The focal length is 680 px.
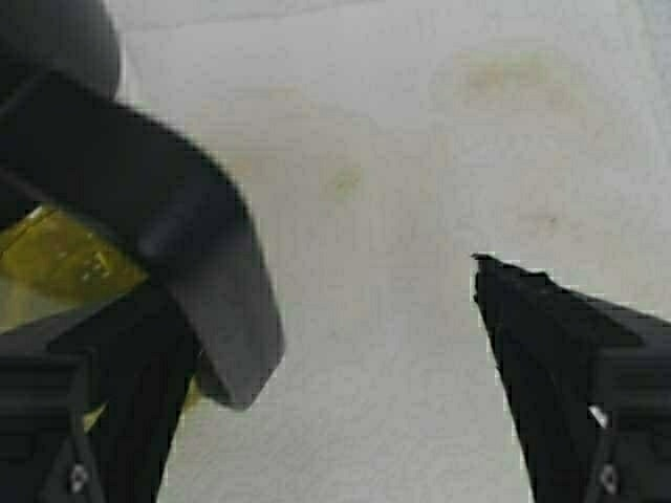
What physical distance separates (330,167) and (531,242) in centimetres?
7.7

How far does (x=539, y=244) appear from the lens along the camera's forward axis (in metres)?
0.232

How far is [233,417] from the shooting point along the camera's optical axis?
0.211m

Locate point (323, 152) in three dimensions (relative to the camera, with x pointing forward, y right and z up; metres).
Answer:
(0.251, -0.016, 0.030)

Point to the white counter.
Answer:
(419,157)

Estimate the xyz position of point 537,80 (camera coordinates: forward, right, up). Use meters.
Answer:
(0.263, 0.067, 0.060)

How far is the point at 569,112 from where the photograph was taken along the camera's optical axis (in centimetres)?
25.7

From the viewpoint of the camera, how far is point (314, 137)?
0.254 meters

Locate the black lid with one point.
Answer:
(52, 43)

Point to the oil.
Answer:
(52, 263)

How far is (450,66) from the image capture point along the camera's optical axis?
0.266 m

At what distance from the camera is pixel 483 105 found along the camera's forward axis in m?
0.258

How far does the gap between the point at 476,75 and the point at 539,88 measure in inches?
0.97

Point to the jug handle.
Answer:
(179, 272)

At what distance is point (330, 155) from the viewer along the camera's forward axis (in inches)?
9.87

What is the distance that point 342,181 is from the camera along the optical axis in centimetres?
24.6
